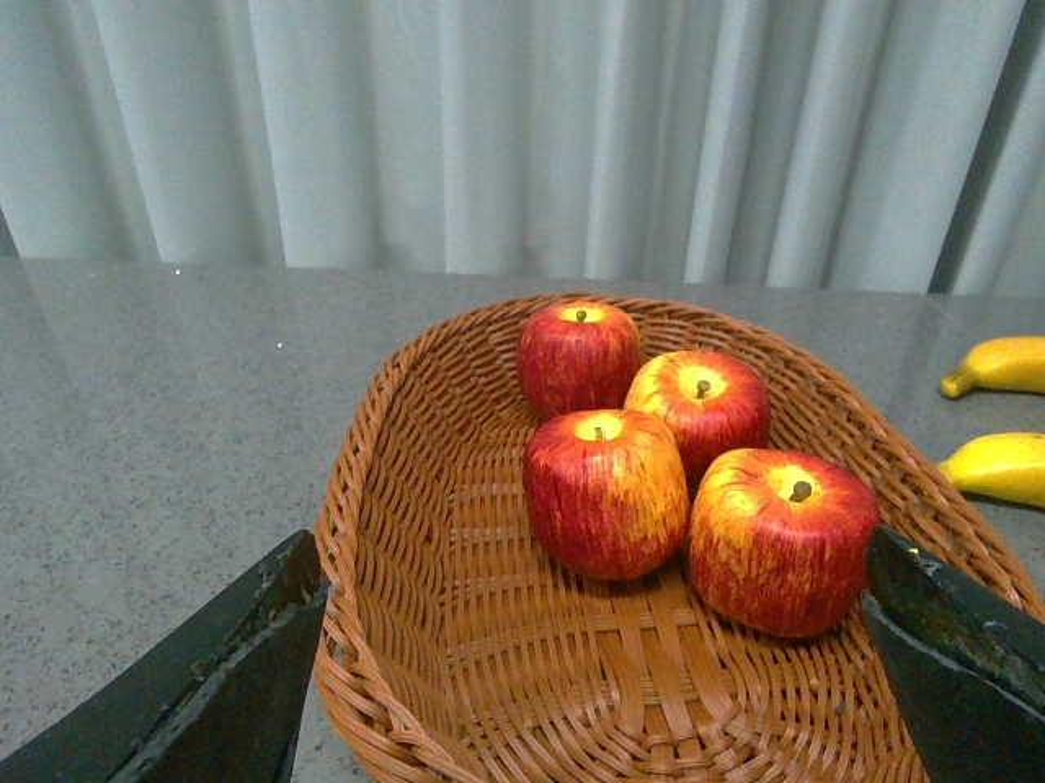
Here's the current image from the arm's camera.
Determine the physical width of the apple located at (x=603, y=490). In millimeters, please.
It's about 65 millimeters across.
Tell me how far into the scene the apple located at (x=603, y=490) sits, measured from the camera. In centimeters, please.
The depth is 24.8 centimeters.
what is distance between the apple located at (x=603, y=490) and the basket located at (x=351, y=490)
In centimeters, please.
Roughly 9.5 centimeters.
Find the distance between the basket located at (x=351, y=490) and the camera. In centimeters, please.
Close to 24.3 centimeters.
